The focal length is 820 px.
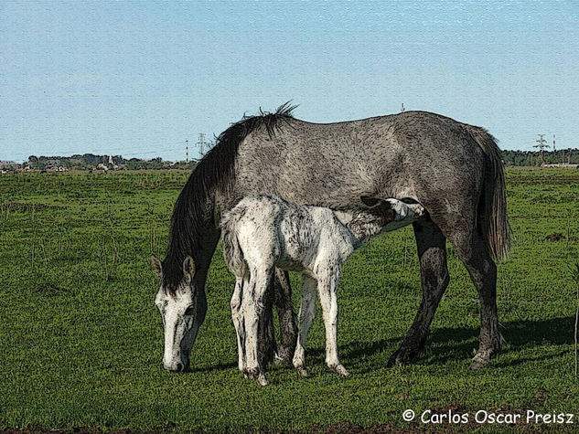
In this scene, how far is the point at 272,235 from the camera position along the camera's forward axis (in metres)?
8.77

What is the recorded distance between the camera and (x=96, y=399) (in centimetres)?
820

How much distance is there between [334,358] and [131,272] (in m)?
9.60

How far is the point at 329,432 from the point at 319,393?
5.10ft

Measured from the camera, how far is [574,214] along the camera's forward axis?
30719 millimetres

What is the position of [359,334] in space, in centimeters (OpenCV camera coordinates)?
(101, 169, 1177)

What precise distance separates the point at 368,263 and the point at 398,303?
187 inches

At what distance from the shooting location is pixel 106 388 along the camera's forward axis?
8797mm

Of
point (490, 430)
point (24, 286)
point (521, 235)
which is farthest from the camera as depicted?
point (521, 235)

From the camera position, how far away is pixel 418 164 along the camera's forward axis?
31.2 feet

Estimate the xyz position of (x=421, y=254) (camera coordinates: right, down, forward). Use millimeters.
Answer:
(1693, 482, 10570)

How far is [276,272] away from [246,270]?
1134 mm

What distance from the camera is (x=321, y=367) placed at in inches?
372

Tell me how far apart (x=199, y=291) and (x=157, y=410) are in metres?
2.37

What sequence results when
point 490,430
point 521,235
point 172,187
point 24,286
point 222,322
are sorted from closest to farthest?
point 490,430 → point 222,322 → point 24,286 → point 521,235 → point 172,187

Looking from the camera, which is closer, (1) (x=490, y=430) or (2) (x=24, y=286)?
(1) (x=490, y=430)

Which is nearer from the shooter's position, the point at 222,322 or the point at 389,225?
the point at 389,225

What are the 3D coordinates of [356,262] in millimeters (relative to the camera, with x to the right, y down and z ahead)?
(1560, 1069, 19219)

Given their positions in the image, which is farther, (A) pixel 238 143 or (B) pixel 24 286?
(B) pixel 24 286

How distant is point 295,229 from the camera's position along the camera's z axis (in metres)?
8.92

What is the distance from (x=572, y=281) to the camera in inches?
643

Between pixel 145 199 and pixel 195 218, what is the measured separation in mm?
32999

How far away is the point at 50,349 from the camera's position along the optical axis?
1100 centimetres
